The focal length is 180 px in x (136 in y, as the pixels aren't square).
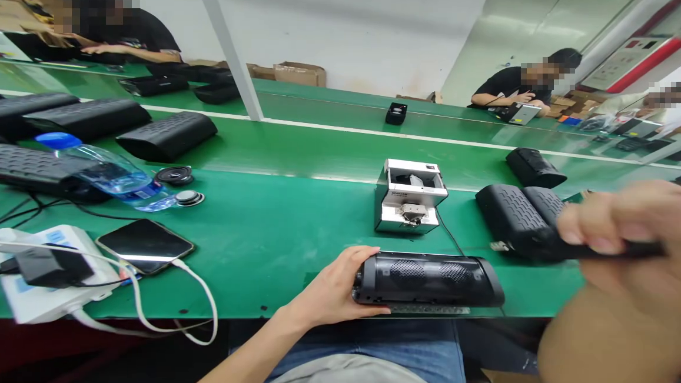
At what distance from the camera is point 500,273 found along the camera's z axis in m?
0.37

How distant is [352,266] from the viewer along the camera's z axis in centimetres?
29.4

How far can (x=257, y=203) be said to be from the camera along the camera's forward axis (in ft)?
1.61

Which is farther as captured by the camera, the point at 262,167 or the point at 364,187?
the point at 262,167

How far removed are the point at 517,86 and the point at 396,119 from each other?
119.8 centimetres

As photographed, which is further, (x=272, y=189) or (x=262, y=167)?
(x=262, y=167)

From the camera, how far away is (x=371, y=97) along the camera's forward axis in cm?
127.3

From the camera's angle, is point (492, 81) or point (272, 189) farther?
point (492, 81)

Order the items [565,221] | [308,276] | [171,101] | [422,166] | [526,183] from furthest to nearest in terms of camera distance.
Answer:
[171,101] → [526,183] → [422,166] → [308,276] → [565,221]

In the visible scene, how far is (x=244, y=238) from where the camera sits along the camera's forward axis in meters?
0.43

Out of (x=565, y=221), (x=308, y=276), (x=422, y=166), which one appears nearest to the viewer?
(x=565, y=221)

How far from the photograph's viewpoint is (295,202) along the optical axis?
1.614 feet

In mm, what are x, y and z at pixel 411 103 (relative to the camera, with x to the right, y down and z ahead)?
(578, -954, 1386)

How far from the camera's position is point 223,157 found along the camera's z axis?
2.288 feet

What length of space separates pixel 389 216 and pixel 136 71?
82.18 inches

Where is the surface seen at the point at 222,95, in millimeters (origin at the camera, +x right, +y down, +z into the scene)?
(-532, -590, 916)

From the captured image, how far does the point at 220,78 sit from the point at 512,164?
1.60 meters

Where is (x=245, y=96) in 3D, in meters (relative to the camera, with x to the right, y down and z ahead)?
(-0.350, -0.479, 0.740)

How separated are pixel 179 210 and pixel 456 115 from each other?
1793 millimetres

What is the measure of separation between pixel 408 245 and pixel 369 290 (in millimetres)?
180

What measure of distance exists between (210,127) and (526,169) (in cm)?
115.3

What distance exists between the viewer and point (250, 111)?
0.80 m

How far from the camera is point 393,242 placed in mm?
416
